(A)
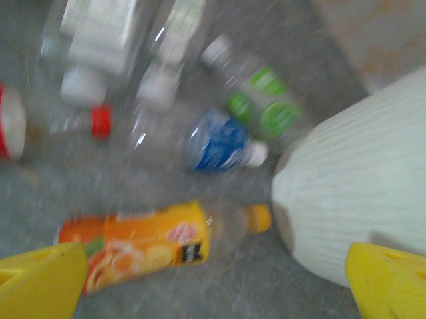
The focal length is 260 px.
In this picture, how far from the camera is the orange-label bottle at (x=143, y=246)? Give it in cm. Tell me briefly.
About 22.1 cm.
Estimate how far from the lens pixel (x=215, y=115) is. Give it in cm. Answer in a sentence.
That's 27.9 cm.
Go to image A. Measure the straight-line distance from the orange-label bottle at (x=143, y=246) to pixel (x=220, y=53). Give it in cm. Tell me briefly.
Best guess: 23.3 cm.
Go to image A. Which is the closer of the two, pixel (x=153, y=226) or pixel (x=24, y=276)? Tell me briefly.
Pixel (x=24, y=276), by the look of it.
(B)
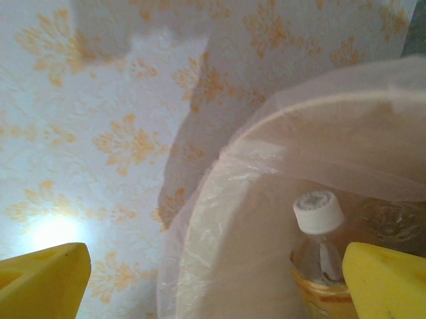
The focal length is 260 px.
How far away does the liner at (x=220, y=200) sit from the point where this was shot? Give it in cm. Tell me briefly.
Roughly 19.5 cm.
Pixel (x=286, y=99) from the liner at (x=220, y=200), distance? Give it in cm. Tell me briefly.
approx 10.0 cm
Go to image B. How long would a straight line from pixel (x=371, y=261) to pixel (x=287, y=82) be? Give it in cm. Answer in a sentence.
The distance is about 25.5 cm.
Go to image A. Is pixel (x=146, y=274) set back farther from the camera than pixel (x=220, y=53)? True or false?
False
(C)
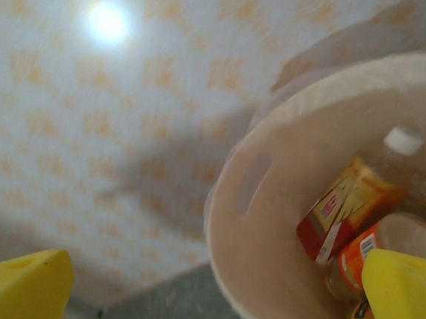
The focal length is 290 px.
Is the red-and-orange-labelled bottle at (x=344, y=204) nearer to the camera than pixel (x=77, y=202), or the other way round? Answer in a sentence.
Pretty sure it's the red-and-orange-labelled bottle at (x=344, y=204).
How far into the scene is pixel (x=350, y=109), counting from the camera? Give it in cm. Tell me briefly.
33.3 cm from the camera.
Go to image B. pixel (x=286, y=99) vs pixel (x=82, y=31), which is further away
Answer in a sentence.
That would be pixel (x=82, y=31).
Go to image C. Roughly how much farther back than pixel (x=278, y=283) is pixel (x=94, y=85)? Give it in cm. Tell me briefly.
10.5 cm farther.
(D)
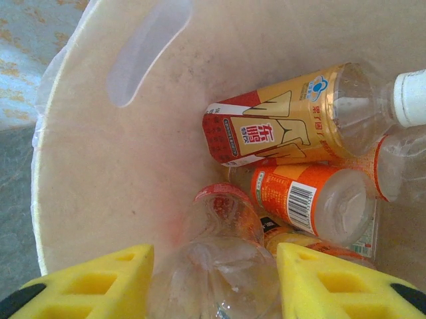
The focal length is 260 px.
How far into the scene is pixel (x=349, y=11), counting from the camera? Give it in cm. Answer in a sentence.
I'd estimate 19.7 cm.
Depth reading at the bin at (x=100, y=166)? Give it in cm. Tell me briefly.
15.6 cm.
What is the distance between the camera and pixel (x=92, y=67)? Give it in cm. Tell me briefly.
Estimated at 14.9 cm.
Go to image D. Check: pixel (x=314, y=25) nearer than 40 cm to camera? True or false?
True
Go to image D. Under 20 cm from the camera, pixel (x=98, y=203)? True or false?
True
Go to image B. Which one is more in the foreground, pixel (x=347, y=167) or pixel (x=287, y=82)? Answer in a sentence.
It looks like pixel (x=347, y=167) is nearer.
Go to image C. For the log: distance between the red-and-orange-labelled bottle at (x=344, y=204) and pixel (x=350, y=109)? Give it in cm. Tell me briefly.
roughly 10.9 cm
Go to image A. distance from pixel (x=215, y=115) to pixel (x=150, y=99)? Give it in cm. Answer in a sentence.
It comes to 7.2 cm.
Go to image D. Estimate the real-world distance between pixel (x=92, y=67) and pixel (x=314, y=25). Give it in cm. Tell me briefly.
Roughly 17.7 cm in a straight line.
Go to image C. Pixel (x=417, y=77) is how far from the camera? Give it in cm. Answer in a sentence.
I'd estimate 25.8 cm.
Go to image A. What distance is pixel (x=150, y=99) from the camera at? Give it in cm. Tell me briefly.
27.5 cm, roughly.
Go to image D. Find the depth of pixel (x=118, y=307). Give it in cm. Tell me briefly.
Approximately 6.0 cm.
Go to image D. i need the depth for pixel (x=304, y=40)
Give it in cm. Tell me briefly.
23.0 cm.
